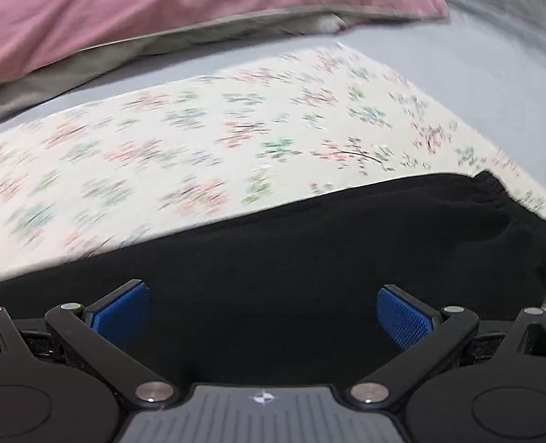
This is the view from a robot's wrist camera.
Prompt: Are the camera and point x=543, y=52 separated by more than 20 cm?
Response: Yep

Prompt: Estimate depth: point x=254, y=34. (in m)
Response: The camera is 0.548 m from point x=254, y=34.

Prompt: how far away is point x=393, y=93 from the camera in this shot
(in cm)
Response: Somewhere near 43.9 cm.

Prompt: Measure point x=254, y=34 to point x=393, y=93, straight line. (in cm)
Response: The distance is about 25.9 cm.

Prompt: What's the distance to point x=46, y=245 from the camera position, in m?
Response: Looks like 0.260 m.

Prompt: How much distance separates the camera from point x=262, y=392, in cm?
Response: It's about 6.2 cm away.

